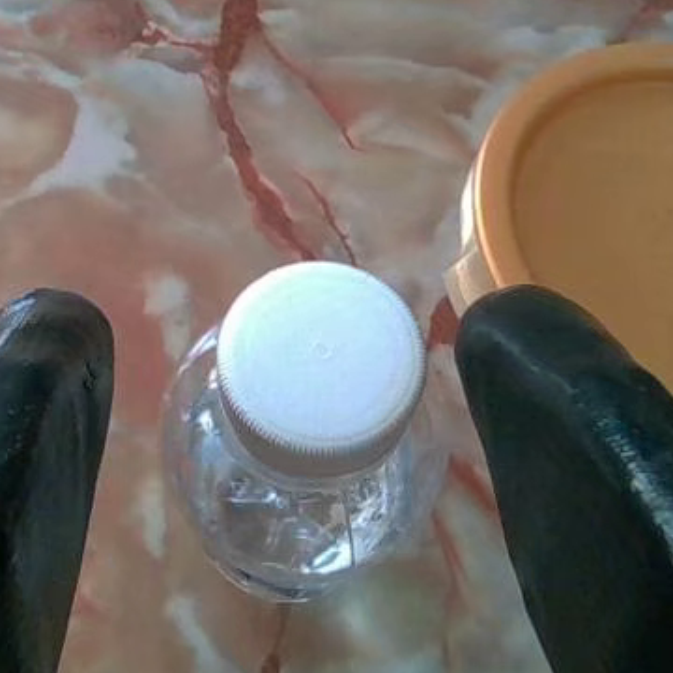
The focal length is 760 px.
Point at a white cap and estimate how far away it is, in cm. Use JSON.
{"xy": [320, 356], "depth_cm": 10.0}
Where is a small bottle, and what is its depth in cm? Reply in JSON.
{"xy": [303, 462], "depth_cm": 9.6}
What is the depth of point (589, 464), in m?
0.069
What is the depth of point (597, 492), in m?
0.068
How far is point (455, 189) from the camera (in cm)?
26.5
